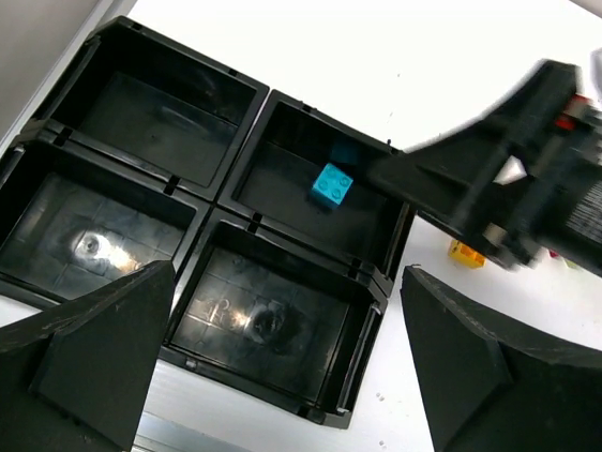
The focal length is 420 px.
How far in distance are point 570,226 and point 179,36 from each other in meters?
0.412

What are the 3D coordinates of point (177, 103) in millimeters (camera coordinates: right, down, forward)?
(-126, -125, 428)

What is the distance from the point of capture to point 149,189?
1.062 feet

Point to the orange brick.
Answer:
(467, 254)

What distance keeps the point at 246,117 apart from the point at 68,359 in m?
0.299

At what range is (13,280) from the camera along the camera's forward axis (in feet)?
1.149

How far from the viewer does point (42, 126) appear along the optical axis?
1.044ft

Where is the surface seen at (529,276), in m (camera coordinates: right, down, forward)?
(0.259, 0.058, 0.472)

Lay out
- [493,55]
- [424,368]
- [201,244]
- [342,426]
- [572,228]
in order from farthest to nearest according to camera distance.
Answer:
[493,55], [342,426], [201,244], [572,228], [424,368]

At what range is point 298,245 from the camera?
33.8cm

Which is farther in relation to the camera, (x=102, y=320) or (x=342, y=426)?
(x=342, y=426)

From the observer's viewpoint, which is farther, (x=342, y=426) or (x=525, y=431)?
(x=342, y=426)

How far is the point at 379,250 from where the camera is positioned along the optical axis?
415 millimetres

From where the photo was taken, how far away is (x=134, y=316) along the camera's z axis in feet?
0.381

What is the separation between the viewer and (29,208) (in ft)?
1.216

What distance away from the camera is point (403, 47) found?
51.4 cm

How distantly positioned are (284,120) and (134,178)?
0.147 metres

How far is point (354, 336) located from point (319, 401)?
0.221 feet
